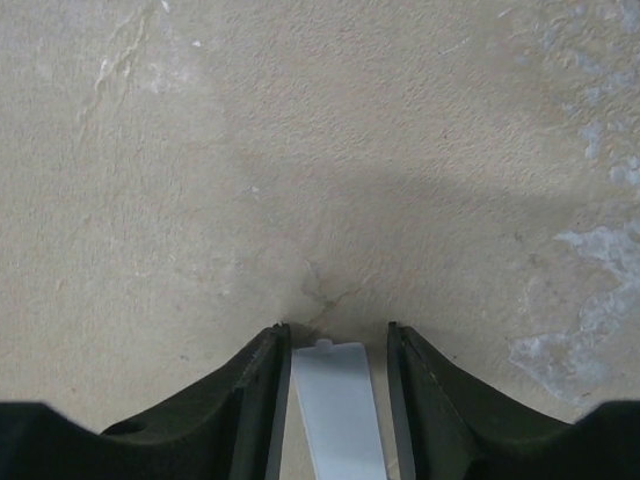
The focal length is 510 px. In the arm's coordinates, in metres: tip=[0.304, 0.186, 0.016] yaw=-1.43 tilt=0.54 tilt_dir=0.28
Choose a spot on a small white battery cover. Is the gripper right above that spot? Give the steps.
Small white battery cover: pixel (342, 416)
Where the gripper would land: (340, 320)
Offset right in the picture ≈ 0.000 m
Offset up in the picture ≈ -0.035 m
Picture right, in the arm's axes = (cos(yaw), sin(yaw)) = (cos(-1.43), sin(-1.43)) = (0.140, -0.990)
Picture up, in the arm's axes = (-sin(yaw), cos(yaw)) = (0.990, 0.140)
Move = offset right · picture right + offset up · picture up = 0.000 · (0.140, -0.990) + (-0.035) · (0.990, 0.140) = (-0.035, -0.005) m
Goal = tip + move = (0.304, 0.186) + (-0.035, -0.005) = (0.269, 0.181) m
Distance to move = √((-0.035)² + (-0.005)²) = 0.035 m
Lined up (within 0.02 m)? 0.035 ≥ 0.02, so no
